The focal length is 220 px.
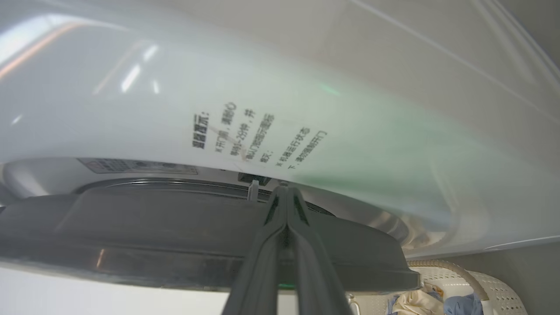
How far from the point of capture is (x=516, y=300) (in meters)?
0.259

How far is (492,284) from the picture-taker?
278mm

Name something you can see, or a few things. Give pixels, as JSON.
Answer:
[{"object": "printed notice", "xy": [258, 140]}]
